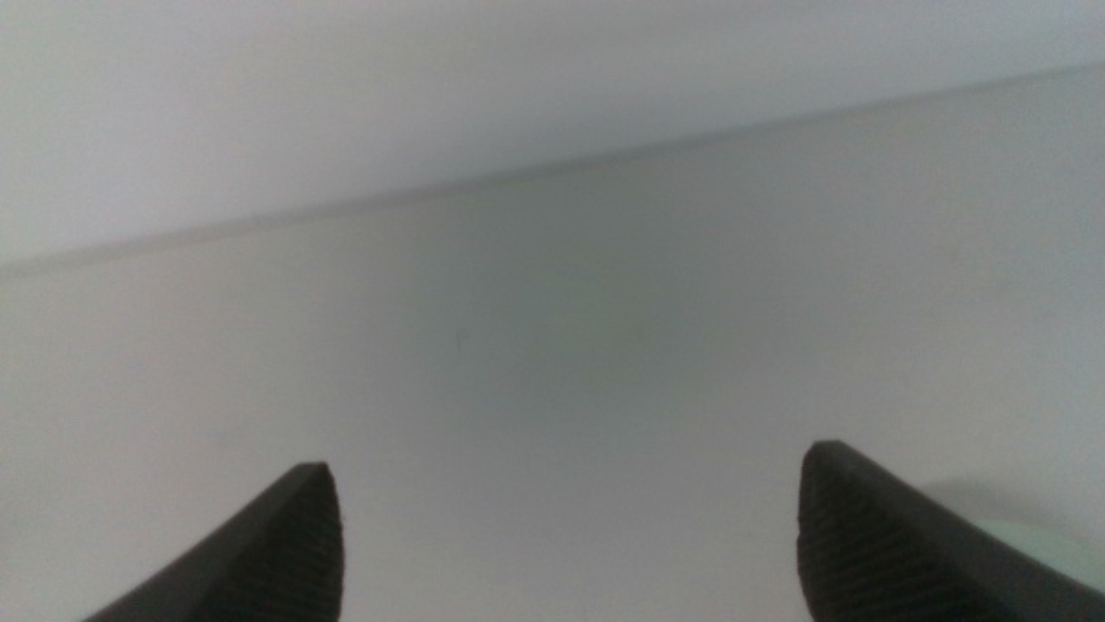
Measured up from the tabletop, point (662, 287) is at 0 millimetres.
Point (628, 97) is 41 millimetres above the tabletop.
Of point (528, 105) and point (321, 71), point (321, 71) is higher.
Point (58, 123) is 98 millimetres above the tabletop.
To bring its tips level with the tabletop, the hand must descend 323 millimetres.
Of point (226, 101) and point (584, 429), point (226, 101) is higher.
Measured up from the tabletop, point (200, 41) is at 140 millimetres.
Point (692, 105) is 23 millimetres above the tabletop.
